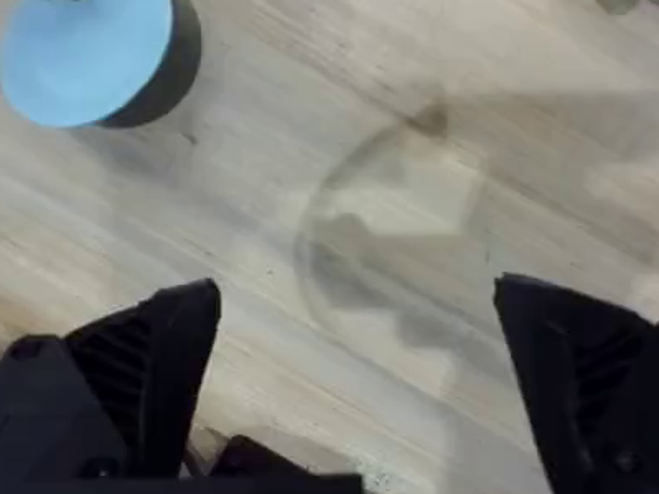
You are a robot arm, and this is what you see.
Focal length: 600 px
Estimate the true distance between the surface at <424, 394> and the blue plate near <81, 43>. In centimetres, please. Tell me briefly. The distance separating the surface at <424, 394> and the blue plate near <81, 43> is roughly 30.4cm.
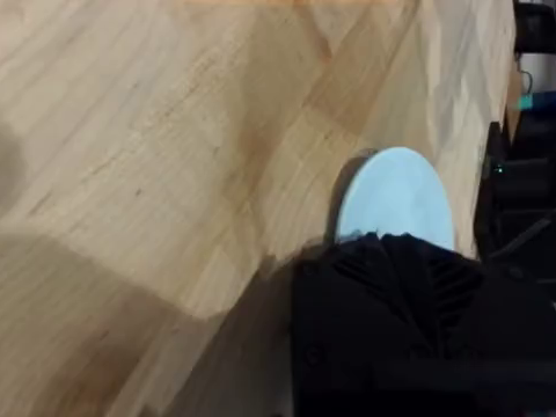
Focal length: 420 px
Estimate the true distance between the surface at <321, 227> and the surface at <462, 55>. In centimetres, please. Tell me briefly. The distance separating the surface at <321, 227> and the surface at <462, 55> is roughly 35.3cm.
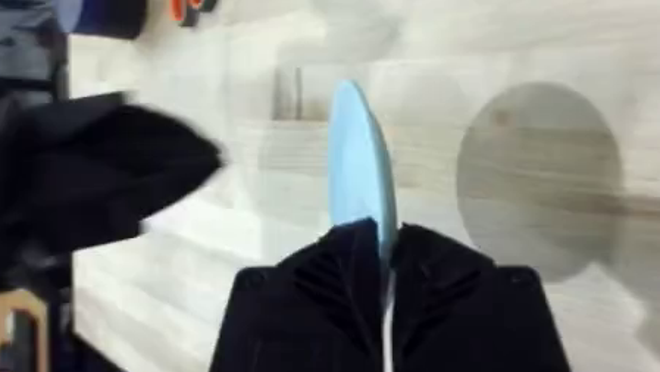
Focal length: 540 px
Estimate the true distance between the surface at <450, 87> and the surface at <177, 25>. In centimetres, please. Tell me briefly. The distance separating the surface at <450, 87> and the surface at <177, 25> is roughly 39.0cm.
